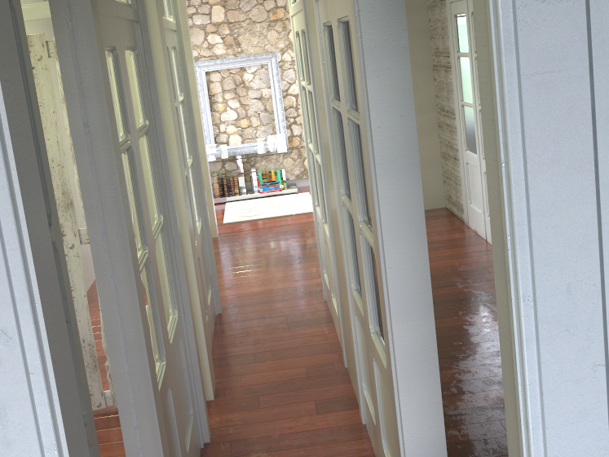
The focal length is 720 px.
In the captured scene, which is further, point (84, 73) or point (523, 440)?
point (84, 73)

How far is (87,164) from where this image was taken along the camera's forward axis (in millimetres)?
2133

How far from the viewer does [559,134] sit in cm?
99

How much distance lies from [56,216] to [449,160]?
6.10 m

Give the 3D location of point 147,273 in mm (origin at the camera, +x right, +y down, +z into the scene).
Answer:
(-609, 172, 2802)

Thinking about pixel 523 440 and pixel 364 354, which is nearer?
pixel 523 440

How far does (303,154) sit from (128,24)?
6.60 m

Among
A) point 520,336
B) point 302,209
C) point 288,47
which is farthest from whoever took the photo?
point 288,47

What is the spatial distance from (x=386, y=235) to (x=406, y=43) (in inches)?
23.3

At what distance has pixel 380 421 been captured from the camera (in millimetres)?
3060

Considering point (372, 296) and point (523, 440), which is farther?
point (372, 296)

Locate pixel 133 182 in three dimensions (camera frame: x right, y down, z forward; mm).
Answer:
(-647, -175, 2703)

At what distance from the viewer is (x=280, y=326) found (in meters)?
5.06

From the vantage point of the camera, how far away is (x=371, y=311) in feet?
9.60

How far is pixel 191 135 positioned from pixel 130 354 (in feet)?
9.72

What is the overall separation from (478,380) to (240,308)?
2.03 meters

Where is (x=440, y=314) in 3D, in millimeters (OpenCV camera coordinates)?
(907, 571, 4936)

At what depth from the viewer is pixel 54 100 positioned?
369 cm

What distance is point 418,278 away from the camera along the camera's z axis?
2.30m

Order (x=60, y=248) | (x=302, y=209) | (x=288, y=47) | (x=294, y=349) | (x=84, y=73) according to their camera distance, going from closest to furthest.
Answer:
1. (x=60, y=248)
2. (x=84, y=73)
3. (x=294, y=349)
4. (x=302, y=209)
5. (x=288, y=47)

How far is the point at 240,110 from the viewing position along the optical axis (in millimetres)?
9259

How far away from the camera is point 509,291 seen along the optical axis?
108 cm

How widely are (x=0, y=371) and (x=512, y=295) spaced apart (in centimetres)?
73
